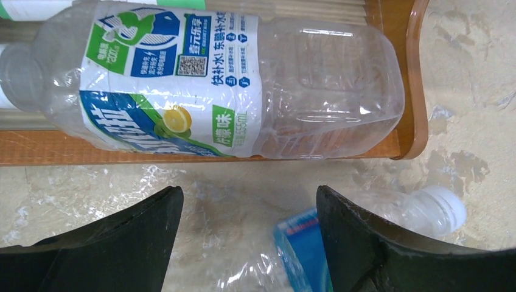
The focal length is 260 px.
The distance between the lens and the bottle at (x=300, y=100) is 0.113 m.
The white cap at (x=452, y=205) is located 0.131 m from the end effector's fingertips.
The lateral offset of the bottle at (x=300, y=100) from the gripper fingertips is 0.024 m right.
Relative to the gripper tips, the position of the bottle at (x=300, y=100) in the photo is higher.
